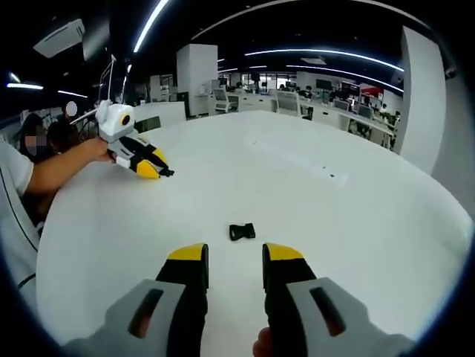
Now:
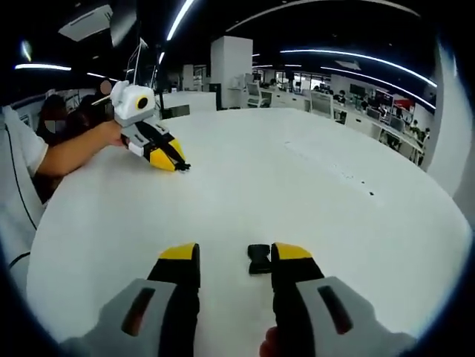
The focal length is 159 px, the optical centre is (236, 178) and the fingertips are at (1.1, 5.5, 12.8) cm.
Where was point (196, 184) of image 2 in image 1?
[179, 189]
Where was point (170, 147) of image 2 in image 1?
[155, 157]
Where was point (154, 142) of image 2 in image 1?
[139, 154]
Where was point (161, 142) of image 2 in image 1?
[145, 153]
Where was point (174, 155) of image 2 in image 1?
[159, 163]
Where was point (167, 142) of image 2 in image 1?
[151, 152]
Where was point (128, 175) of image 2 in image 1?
[116, 187]
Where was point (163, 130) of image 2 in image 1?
[145, 142]
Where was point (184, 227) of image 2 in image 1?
[173, 230]
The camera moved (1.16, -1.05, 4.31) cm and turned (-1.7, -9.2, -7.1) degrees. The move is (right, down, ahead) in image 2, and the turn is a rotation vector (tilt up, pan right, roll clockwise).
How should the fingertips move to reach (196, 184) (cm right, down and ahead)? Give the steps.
Match in image 1: (179, 189)
Lens distortion: too large to triangulate
Depth ≈ 22.6 cm
Right of the camera ≈ -5.9 cm
Down from the camera ≈ 0.8 cm
Offset = (right, down, depth) - fingertips = (-5.9, 0.8, 22.6) - (1.1, 5.5, 12.8) = (-7.0, -4.7, 9.8) cm
If I closed now, would that point be between the fingertips? no
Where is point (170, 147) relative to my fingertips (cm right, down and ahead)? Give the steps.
Match in image 1: (155, 157)
Lens distortion: too large to triangulate
Depth ≈ 26.0 cm
Right of the camera ≈ -11.7 cm
Down from the camera ≈ -5.4 cm
Offset = (right, down, depth) - fingertips = (-11.7, -5.4, 26.0) - (1.1, 5.5, 12.8) = (-12.8, -10.9, 13.2) cm
If I closed now, would that point be between the fingertips? no
